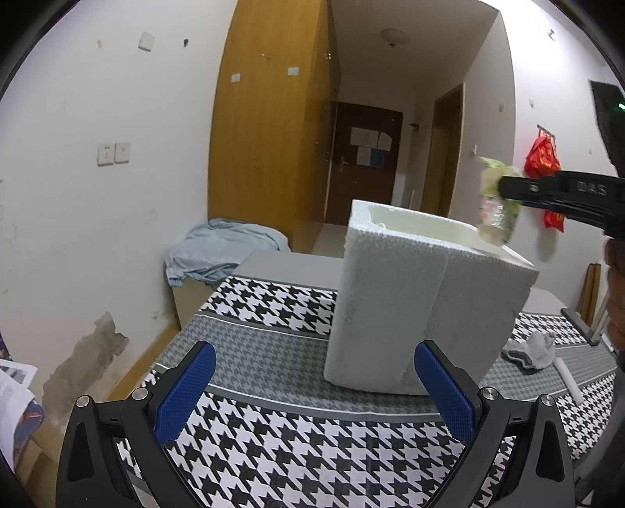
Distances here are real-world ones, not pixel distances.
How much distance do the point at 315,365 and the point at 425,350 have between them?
17.9 centimetres

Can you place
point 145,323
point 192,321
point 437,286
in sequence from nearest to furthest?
point 437,286
point 192,321
point 145,323

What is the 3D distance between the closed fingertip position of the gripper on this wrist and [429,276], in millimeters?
95

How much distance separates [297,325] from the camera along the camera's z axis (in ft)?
1.053

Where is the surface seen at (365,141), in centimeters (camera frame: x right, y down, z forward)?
(80.8, -206.5, 335.1)

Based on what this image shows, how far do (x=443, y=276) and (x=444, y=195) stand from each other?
2.544 m

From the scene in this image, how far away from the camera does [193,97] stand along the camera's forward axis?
36.99 inches

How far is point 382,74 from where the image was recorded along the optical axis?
264.7 centimetres

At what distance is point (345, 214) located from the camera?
3.882 metres

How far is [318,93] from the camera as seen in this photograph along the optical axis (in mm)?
1435

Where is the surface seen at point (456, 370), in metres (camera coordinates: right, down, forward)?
(0.058, 0.040, 0.080)

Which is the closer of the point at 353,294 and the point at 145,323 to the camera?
the point at 353,294

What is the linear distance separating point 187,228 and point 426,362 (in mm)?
1440

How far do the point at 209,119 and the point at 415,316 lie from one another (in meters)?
1.572

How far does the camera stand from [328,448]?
0.539 ft

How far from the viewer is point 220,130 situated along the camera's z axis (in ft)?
4.026

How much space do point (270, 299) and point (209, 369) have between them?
0.273 meters

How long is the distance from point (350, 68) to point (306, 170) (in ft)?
8.641

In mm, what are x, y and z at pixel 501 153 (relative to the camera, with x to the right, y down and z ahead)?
(1221, -769, 1067)

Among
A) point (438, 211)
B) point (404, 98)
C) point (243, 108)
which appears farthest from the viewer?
point (404, 98)

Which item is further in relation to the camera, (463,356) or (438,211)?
(438,211)

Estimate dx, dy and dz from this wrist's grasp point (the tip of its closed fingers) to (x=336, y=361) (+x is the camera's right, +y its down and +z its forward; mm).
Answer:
(20, 48, 80)

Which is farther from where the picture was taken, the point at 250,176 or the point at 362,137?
the point at 362,137

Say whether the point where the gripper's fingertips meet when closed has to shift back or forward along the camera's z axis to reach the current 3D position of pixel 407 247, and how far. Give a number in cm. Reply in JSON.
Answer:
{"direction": "forward", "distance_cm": 2.6}

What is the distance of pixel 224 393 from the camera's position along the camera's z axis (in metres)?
0.204

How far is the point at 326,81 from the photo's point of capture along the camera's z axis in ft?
5.455

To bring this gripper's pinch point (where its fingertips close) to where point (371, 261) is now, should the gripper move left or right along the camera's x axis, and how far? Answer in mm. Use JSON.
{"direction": "right", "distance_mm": 40}
